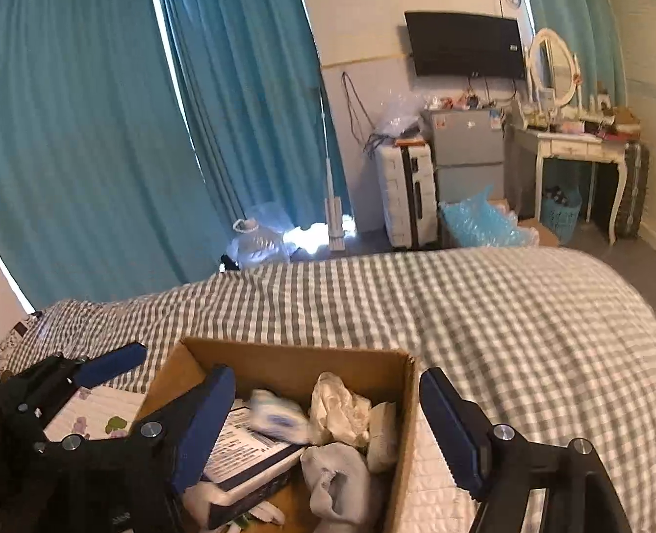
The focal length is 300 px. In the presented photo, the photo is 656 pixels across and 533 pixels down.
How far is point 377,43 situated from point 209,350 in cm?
186.3

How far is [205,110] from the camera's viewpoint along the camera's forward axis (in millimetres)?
1734

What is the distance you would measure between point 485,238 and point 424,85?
40.10 inches

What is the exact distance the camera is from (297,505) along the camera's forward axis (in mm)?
207

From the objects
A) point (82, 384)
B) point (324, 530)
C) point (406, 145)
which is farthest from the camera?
point (406, 145)

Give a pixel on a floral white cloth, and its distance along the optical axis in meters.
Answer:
[93, 411], 0.331 meters

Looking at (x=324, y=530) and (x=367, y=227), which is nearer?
(x=324, y=530)

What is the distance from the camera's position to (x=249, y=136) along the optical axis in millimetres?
1859

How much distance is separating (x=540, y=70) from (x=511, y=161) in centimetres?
68.1

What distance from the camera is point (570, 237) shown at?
1.39 m

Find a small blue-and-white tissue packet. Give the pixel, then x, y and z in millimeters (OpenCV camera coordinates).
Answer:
[280, 418], at (-39, 122, 219)

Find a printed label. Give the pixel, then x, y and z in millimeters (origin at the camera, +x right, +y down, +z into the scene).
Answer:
(250, 455), at (-58, 140, 188)

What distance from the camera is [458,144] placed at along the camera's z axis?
1339mm

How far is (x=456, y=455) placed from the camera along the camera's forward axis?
73 millimetres

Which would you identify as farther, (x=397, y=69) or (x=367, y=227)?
(x=367, y=227)

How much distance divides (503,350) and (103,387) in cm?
57.6

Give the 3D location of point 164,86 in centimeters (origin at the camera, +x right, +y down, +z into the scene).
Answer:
(-102.3, -116.2, 145.4)

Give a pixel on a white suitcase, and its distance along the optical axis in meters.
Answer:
[407,195], 1.513 meters

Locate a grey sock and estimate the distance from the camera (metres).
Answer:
(339, 490), 0.170 metres

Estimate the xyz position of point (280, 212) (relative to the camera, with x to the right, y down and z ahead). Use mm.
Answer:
(-328, -374, 2050)

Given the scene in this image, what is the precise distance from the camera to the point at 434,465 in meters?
0.22

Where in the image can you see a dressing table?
(569,146)

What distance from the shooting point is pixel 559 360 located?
0.24 m
